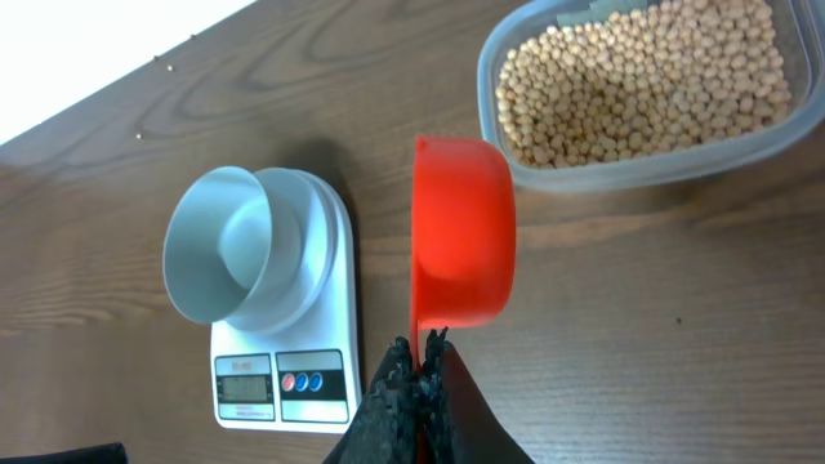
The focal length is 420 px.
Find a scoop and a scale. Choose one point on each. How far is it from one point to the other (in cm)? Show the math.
Scoop: pixel (462, 264), depth ≈ 9.7 cm
Scale: pixel (285, 337), depth ≈ 34.3 cm
Offset in the image plane ≈ 13.9 cm
Depth offset = 34.3 - 9.7 = 24.6 cm
Straight-line distance = √(offset in the image plane² + depth offset²) = √(13.9² + 24.6²) = 28.3 cm
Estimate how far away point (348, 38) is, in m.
0.409
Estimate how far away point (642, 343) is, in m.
0.248
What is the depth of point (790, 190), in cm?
23.1
